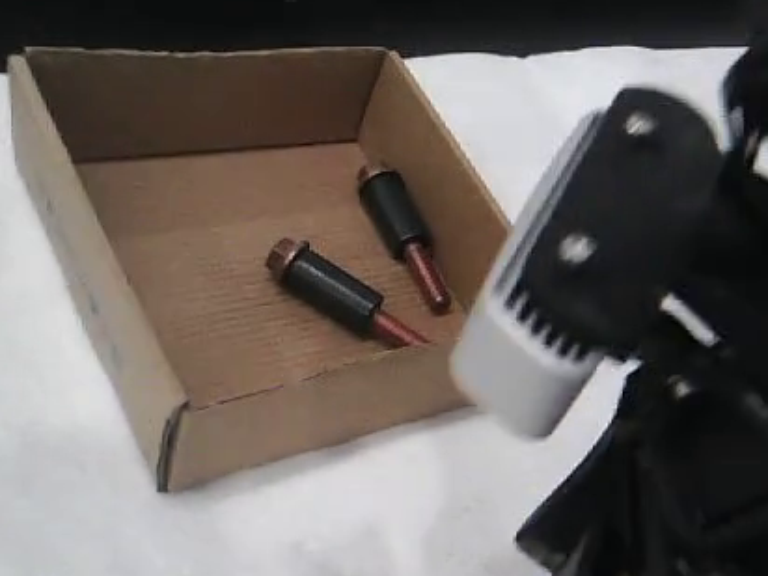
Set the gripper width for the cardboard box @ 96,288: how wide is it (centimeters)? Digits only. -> 15.9
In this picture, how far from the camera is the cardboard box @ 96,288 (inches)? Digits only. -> 11.4
